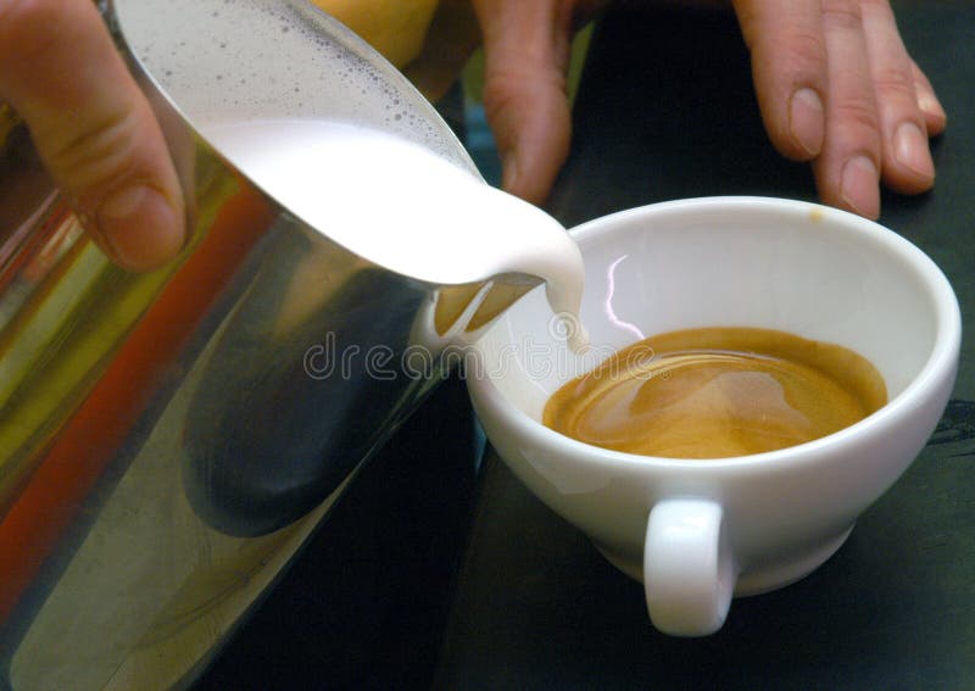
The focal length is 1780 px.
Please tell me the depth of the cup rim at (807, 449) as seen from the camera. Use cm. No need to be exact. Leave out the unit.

34

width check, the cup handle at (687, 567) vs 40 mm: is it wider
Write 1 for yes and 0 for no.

0

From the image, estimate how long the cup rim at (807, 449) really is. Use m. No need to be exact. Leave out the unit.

0.10

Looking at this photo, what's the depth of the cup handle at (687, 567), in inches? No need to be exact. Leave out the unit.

13

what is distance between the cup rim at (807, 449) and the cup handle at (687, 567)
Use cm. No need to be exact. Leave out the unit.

3

